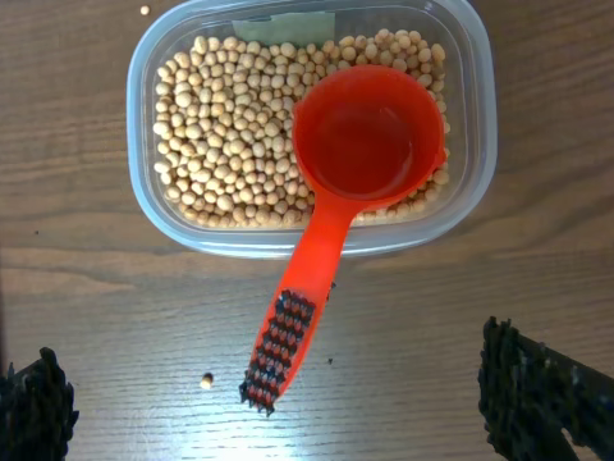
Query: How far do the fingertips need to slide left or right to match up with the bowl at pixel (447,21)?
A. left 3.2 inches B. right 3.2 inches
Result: B
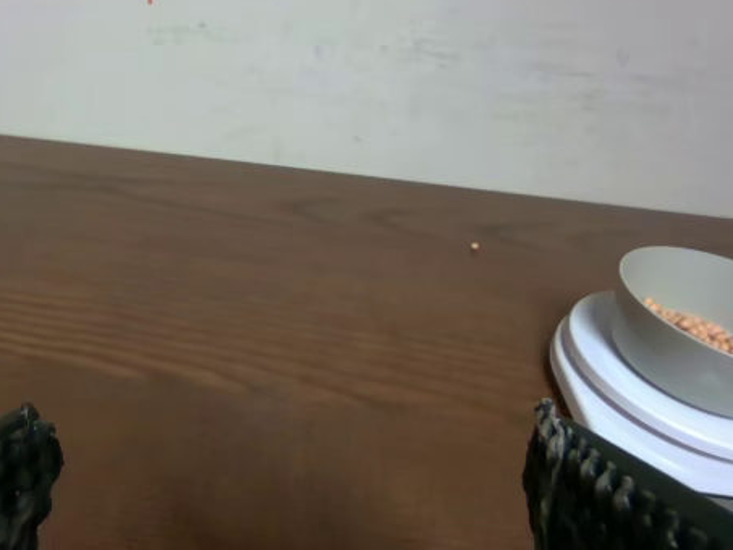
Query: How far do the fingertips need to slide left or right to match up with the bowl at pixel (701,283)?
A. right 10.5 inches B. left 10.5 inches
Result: A
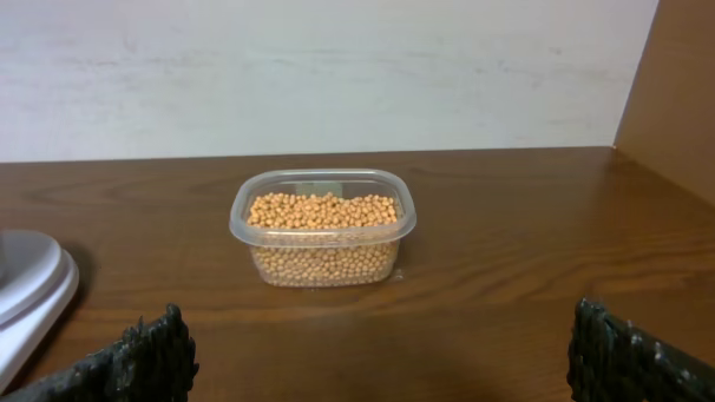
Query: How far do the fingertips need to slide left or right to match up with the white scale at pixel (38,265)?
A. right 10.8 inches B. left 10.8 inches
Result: B
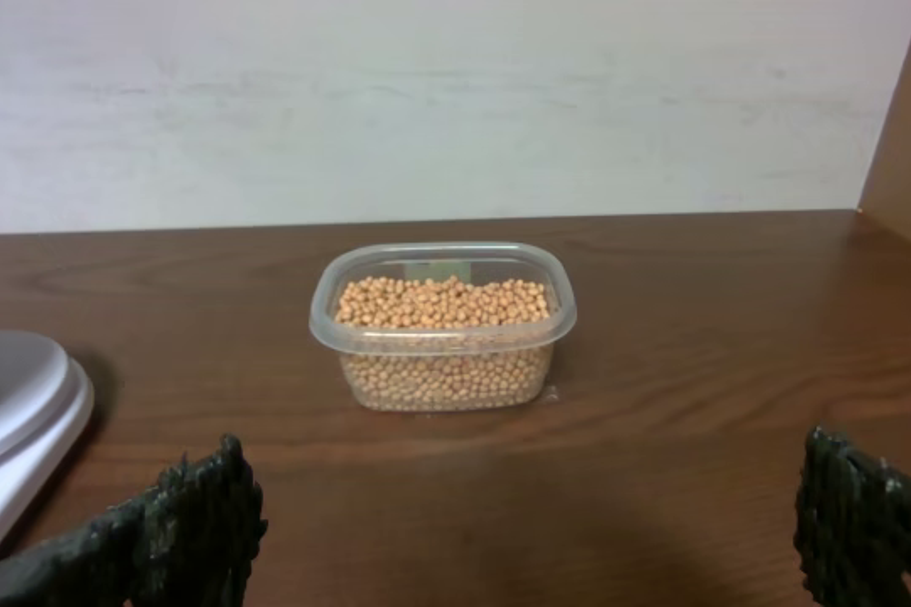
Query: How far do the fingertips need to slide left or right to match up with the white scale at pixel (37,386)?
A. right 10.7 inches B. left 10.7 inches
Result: B
